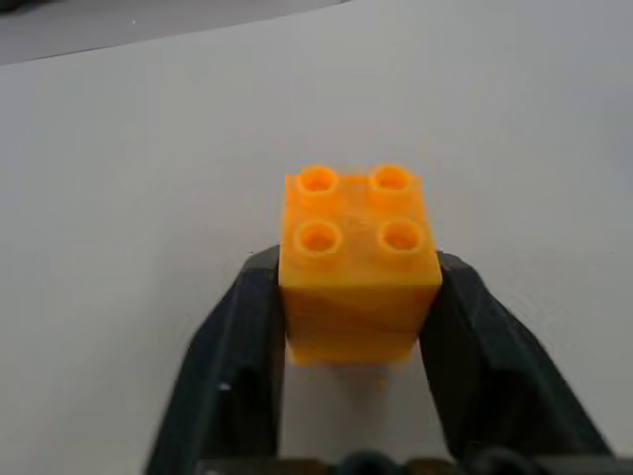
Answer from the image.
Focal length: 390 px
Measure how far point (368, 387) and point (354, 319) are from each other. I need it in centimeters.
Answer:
1.7 cm
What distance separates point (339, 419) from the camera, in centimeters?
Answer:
8.2 cm
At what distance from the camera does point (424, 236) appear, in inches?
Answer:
3.0 in
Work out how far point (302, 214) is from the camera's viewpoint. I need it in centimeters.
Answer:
8.3 cm
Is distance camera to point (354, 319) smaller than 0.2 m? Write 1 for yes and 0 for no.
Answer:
1
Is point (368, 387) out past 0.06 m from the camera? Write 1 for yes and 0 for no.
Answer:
1
